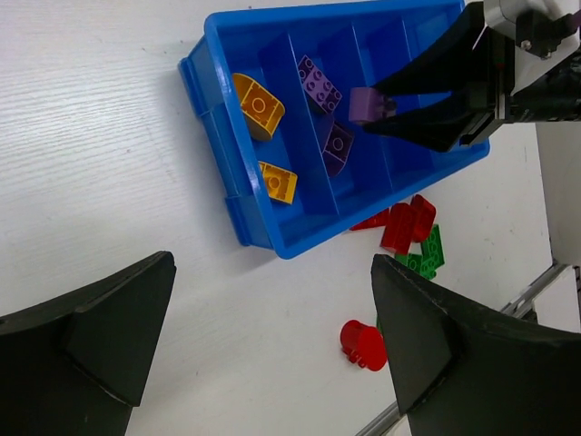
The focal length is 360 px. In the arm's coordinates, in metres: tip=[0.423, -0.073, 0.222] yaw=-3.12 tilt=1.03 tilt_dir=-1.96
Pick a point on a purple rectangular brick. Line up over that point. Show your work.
Purple rectangular brick: pixel (369, 106)
Going straight down, the gripper lands at: (155, 243)
Error right in the picture ≈ 0.165 m
Error up in the picture ≈ 0.125 m
Picture right, in the arm's axes = (cos(yaw), sin(yaw)) = (cos(-3.12), sin(-3.12)) = (-1.000, -0.022)
Picture up, in the arm's axes = (-sin(yaw), cos(yaw)) = (0.022, -1.000)
Move = error right × picture right + error up × picture up = 0.165 × (-1.000, -0.022) + 0.125 × (0.022, -1.000) = (-0.162, -0.129) m
New position = tip + move = (0.423, -0.073) + (-0.162, -0.129) = (0.261, -0.202) m
Length of the move = √((-0.162)² + (-0.129)²) = 0.207 m
Lined up before moving (within 0.02 m)? 0.207 ≥ 0.02, so no
